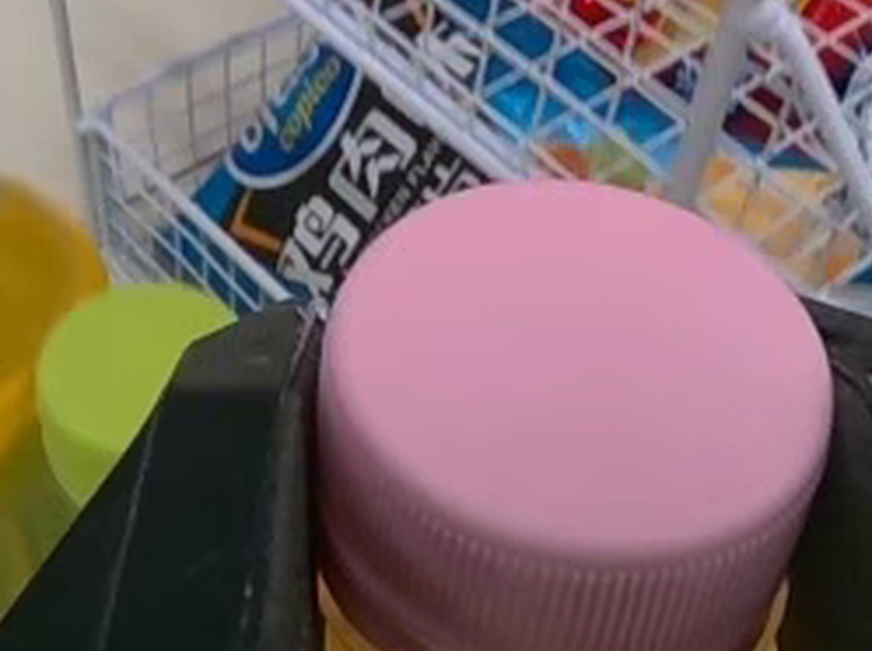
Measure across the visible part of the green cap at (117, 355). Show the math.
Actual span ~ 2.8 cm
Opposite edges: (45, 446), (174, 285)
Apparent span = sqrt((174 - 45)**2 + (446 - 285)**2) = 206 px
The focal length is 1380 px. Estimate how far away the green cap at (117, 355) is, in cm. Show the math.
Depth = focal length * actual span / apparent span = 1380 * 2.8 / 206 = 18.8 cm
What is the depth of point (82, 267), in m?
0.24
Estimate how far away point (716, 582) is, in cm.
7.4
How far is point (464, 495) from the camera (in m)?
0.07
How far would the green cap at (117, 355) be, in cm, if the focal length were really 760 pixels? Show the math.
Depth = focal length * actual span / apparent span = 760 * 2.8 / 206 = 10.3 cm
